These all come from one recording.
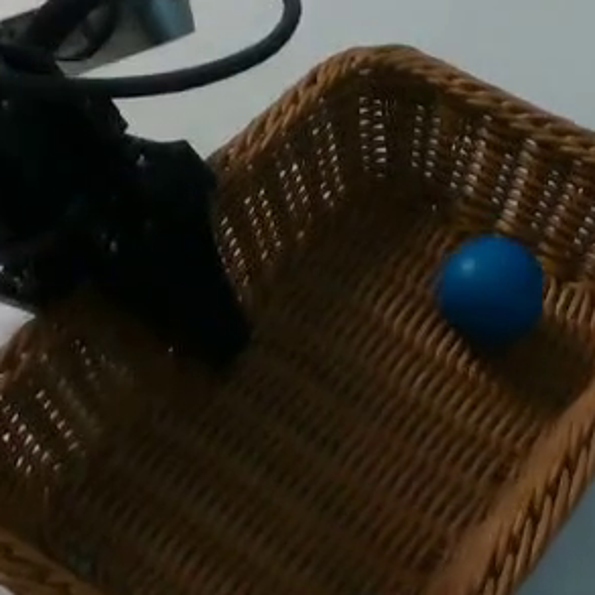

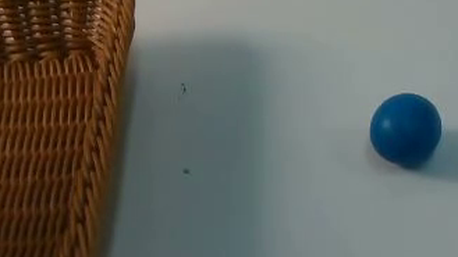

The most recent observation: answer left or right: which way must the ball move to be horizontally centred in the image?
Left
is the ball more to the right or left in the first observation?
Right
